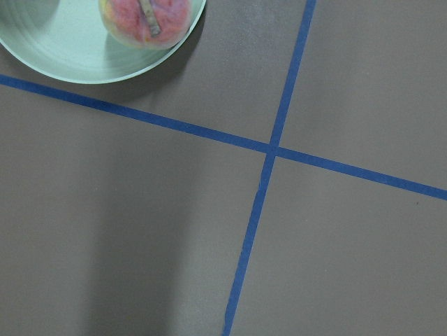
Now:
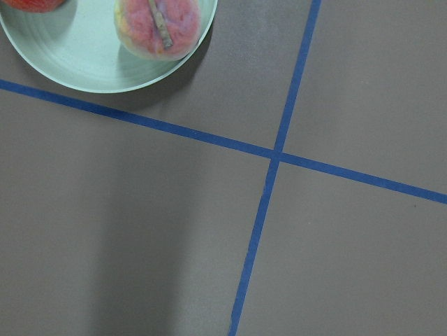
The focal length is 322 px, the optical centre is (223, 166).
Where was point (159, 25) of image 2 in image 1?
[146, 11]
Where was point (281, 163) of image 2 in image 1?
[277, 158]
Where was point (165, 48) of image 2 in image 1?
[152, 36]
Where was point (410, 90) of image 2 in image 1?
[413, 81]
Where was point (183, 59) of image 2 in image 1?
[173, 47]
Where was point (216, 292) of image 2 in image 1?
[209, 292]
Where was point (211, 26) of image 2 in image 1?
[204, 12]
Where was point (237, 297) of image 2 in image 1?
[231, 297]
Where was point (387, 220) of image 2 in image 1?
[388, 218]
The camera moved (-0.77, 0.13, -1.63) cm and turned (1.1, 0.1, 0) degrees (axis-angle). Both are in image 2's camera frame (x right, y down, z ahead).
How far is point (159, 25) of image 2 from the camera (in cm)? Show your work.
In image 1: (146, 11)
Lens distortion: small
Without the rotation = (146, 11) rotated by (-1.1, -0.1, 0) degrees = (146, 18)
Parallax in x = 146 − 159 = -13 px
Pixels from centre = 146 − 223 = -77 px
Depth = (focal length × move right − pixels from centre × move ahead) / parallax = (322 × (-0.77) − (-77) × (-1.63)) / (-13) = (-247.94 − 125.51) / (-13) = -373.45 / (-13) = 28.7 cm
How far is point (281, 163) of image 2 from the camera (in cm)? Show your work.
In image 1: (277, 158)
Lens distortion: small
Without the rotation = (277, 158) rotated by (-1.1, -0.1, 0) degrees = (276, 164)
Parallax in x = 276 − 281 = -5 px, too small to triangulate
Depth by eye ≈ 36.1 cm
